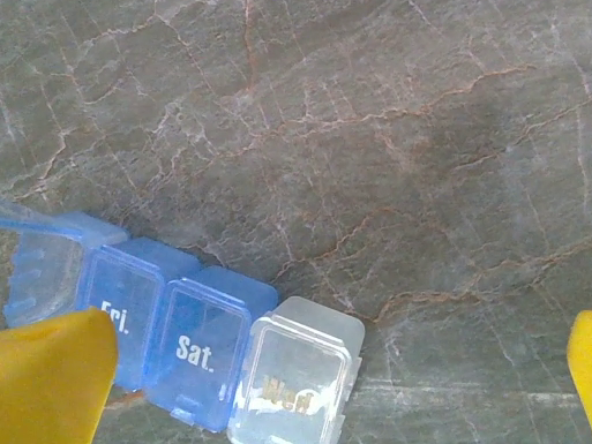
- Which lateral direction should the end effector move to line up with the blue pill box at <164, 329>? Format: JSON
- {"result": "left"}
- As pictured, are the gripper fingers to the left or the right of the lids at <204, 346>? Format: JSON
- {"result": "right"}
